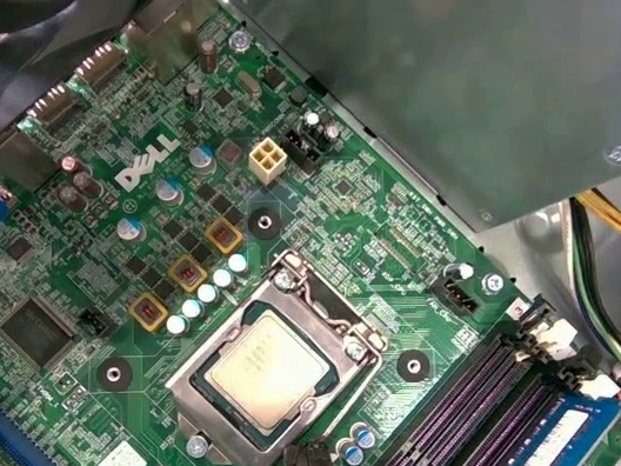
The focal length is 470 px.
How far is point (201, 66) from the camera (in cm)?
17.3
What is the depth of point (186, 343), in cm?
16.4
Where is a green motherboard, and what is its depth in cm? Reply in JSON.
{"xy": [368, 233], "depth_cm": 17.3}
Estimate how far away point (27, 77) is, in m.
0.116
